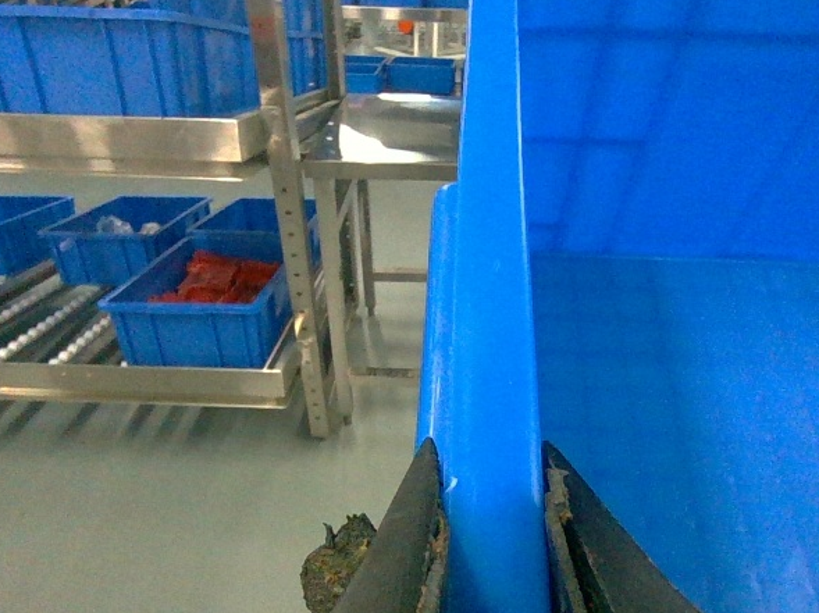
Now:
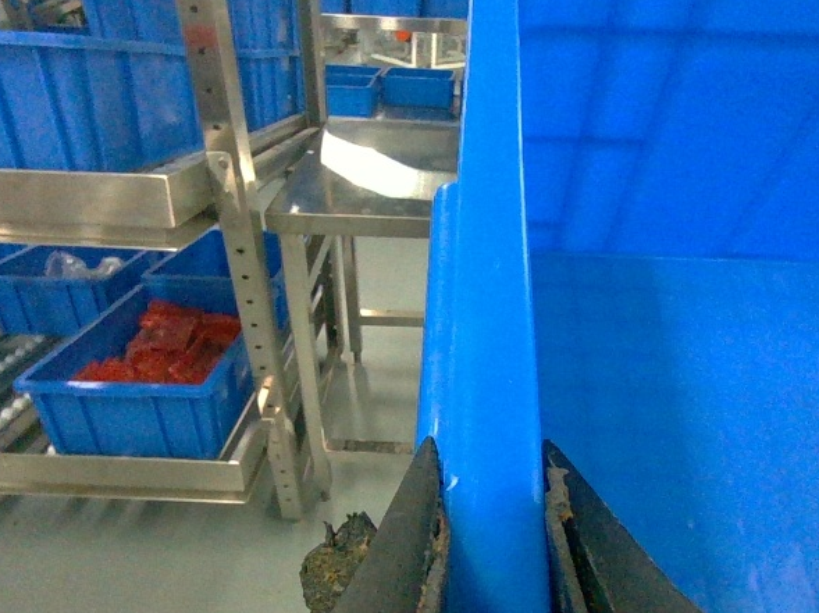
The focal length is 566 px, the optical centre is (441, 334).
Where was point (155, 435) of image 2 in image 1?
[211, 348]
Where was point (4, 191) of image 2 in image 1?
[113, 133]
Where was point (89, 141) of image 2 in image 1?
[177, 96]
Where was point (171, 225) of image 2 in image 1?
[237, 160]
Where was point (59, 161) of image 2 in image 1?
[155, 110]
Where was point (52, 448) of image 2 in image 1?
[124, 362]
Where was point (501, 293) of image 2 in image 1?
moved
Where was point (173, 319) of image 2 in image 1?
[215, 266]
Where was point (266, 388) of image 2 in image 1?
[301, 313]
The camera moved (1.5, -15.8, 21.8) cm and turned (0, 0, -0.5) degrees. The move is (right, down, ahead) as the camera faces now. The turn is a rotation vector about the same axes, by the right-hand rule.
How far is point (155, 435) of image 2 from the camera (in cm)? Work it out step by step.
Match in image 1: (211, 348)
Lens distortion: small
Corrected for the turn = (211, 348) rotated by (0, 0, 0.5) degrees = (211, 346)
Disparity in y = 346 − 435 = -89 px
Pixels from centre = 346 − 334 = 12 px
Depth = (focal length × move down − pixels from centre × move ahead) ÷ disparity = (566 × (-15.8) − 12 × 21.8) ÷ (-89) = (-8942.8 − 261.6) ÷ (-89) = -9204.4 ÷ (-89) = 103.4 cm
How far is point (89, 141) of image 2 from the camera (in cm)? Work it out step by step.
Match in image 1: (177, 96)
Lens distortion: small
Corrected for the turn = (177, 96) rotated by (0, 0, 0.5) degrees = (179, 94)
Disparity in x = 179 − 89 = 90 px
Pixels from centre = 179 − 441 = -262 px
Depth = (focal length × move right − pixels from centre × move ahead) ÷ disparity = (566 × 1.5 − (-262) × 21.8) ÷ 90 = (849 − (-5711.6)) ÷ 90 = 6560.6 ÷ 90 = 72.9 cm
